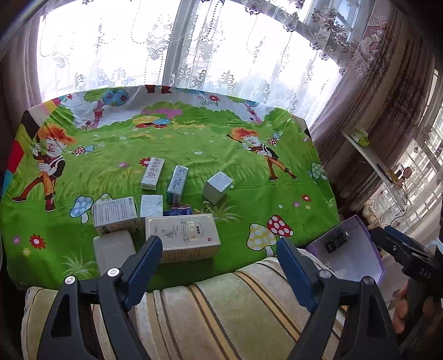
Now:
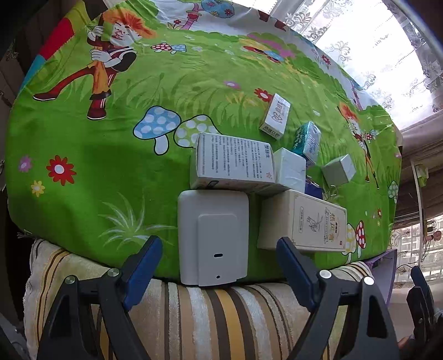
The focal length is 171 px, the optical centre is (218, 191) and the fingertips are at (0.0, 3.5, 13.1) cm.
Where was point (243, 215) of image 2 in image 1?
[128, 242]
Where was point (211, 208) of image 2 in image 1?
[108, 242]
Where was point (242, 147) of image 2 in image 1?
[115, 204]
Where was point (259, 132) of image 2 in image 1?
[142, 190]
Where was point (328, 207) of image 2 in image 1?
[185, 218]
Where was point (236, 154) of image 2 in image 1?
[112, 209]
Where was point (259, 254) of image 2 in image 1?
[158, 269]
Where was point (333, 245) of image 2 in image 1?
[198, 242]
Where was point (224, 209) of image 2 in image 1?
[115, 241]
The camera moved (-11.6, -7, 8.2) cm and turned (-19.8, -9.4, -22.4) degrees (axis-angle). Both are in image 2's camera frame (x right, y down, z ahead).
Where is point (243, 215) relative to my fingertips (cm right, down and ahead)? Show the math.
Same point in image 1: (128, 242)
Lens distortion: too large to triangulate
Depth by eye ≈ 14.7 cm
Right of the camera = (x - centre x) · depth / focal length = (243 - 218) · 14.7 / 171 = 2.1 cm
Down from the camera = (y - centre y) · depth / focal length = (215 - 191) · 14.7 / 171 = 2.1 cm
From the fingertips = (right, down, depth) - fingertips = (2.1, 2.1, 14.7) - (0.0, 3.5, 13.1) = (2.1, -1.4, 1.6) cm
If I closed now, would that point be between the fingertips? no
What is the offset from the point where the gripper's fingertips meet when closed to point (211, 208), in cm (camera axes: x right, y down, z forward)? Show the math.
Same point in image 1: (108, 242)
Lens distortion: too large to triangulate
Depth by eye ≈ 13.8 cm
Right of the camera = (x - centre x) · depth / focal length = (211 - 218) · 13.8 / 171 = -0.6 cm
Down from the camera = (y - centre y) · depth / focal length = (208 - 191) · 13.8 / 171 = 1.4 cm
From the fingertips = (right, down, depth) - fingertips = (-0.6, 1.4, 13.8) - (0.0, 3.5, 13.1) = (-0.6, -2.1, 0.7) cm
If I closed now, would that point be between the fingertips? no
